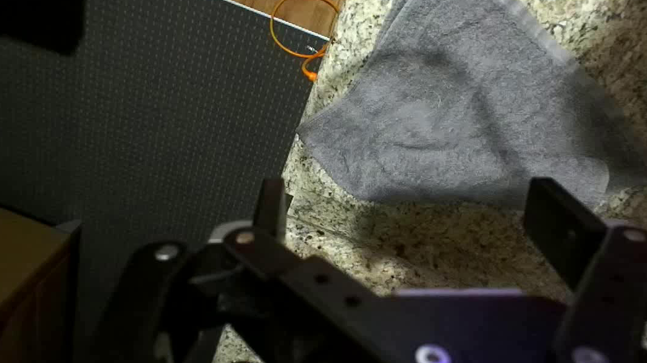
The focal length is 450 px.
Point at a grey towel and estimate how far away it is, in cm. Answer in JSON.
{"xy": [472, 113], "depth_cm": 56.3}
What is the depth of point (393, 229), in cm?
68.5
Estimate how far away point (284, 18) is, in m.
1.42
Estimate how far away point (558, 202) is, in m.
0.14
